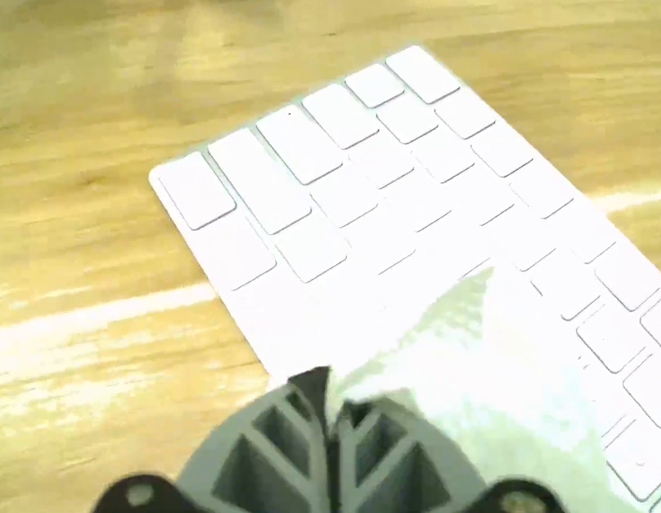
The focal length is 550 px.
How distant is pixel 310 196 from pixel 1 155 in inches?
4.25

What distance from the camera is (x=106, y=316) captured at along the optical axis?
153 millimetres

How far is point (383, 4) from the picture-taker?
0.755 feet

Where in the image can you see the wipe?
(470,377)

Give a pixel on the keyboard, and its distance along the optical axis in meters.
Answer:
[392, 174], 0.175 meters

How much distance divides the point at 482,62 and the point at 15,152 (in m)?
0.18

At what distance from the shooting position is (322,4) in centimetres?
22.7

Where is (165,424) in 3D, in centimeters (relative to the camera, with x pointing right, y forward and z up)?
(-4.3, 14.0, -4.4)

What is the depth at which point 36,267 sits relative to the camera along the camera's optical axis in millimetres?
159

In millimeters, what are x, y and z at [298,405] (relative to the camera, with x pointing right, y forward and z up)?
(-6, 100, -27)

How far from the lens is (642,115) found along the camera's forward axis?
0.686 ft

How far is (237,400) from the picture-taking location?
0.14 metres

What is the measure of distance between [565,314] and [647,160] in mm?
85

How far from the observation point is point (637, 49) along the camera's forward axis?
0.23 metres

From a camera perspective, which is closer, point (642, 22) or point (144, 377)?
point (144, 377)

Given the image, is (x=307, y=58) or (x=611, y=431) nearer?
(x=611, y=431)

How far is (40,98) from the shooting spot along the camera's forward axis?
191 mm

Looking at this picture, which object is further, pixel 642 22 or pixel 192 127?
pixel 642 22

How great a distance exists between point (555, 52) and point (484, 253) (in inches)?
4.56
